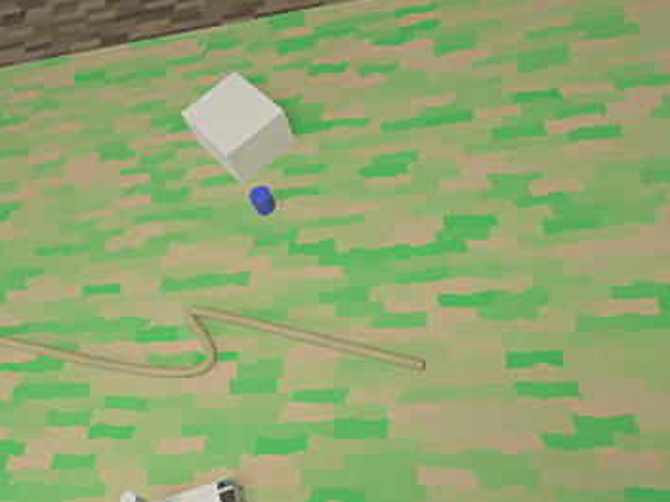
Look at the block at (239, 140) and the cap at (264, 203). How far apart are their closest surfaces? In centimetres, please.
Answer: 2.1 cm
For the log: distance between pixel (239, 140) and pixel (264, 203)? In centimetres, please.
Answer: 4.7 cm
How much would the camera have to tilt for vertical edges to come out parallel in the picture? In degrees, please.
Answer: 55 degrees
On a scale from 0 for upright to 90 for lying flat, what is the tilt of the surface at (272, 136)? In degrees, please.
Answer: 1 degree
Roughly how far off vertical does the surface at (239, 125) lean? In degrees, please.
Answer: 90 degrees
